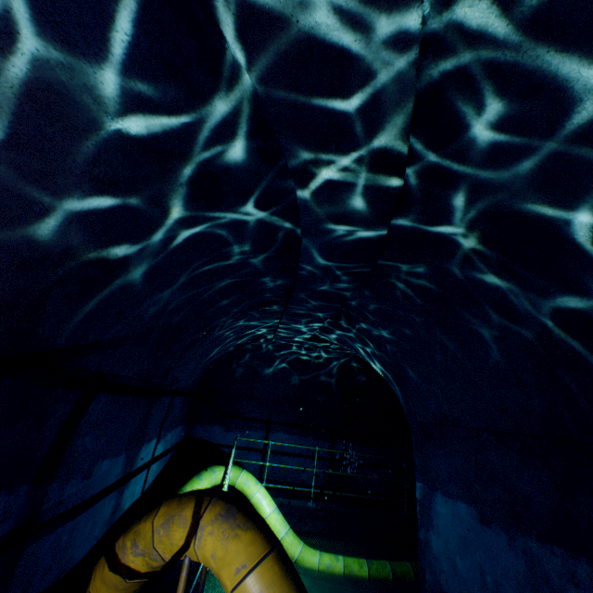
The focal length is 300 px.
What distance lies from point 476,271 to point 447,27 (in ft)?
6.19

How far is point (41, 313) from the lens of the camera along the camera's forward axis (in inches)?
79.7

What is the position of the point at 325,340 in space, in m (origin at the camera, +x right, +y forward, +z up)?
(0.74, 7.50, -1.11)

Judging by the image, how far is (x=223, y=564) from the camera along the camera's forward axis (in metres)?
1.87

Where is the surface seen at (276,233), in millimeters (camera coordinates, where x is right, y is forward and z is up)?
(-201, 2994, 641)

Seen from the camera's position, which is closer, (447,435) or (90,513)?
(90,513)

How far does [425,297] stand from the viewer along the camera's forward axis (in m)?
3.51

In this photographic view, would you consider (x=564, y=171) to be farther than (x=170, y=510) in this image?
No

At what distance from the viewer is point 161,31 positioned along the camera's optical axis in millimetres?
1403

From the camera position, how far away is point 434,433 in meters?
4.68

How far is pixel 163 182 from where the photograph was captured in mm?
2023

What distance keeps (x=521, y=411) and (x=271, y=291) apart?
336cm

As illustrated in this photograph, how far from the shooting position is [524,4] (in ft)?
3.71

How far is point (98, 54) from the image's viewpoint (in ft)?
4.65

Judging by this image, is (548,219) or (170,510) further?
(170,510)

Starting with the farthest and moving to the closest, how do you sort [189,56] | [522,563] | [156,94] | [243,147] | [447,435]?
1. [447,435]
2. [522,563]
3. [243,147]
4. [156,94]
5. [189,56]

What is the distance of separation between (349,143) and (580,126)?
1090mm

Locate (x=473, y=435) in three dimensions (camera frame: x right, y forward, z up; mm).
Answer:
(2295, 3855, -1813)

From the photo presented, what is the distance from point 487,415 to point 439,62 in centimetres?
369

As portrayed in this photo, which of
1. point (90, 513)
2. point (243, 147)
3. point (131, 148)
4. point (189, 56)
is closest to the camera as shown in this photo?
point (189, 56)

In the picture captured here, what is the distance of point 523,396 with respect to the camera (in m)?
3.00

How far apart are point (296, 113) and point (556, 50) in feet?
3.79

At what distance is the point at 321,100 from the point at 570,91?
110cm
